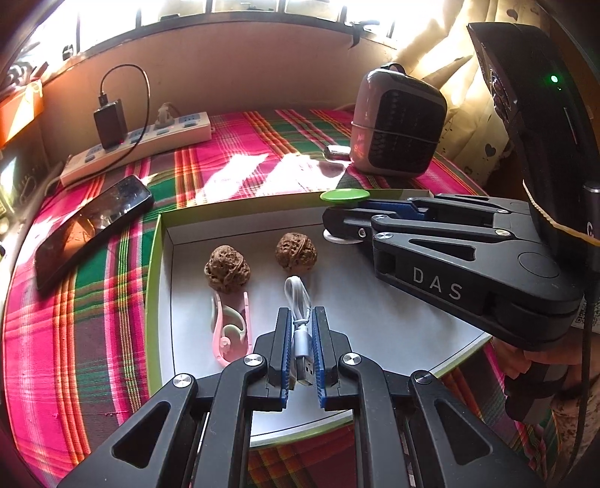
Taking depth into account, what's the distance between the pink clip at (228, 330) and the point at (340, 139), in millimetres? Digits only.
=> 328
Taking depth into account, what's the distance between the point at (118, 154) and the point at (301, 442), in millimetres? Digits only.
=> 370
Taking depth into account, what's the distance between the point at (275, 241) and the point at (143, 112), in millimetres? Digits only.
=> 408
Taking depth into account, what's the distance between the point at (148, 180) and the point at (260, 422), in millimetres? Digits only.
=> 262
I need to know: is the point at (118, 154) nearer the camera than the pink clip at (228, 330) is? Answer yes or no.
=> No
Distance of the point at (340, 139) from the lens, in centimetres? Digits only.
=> 33.1
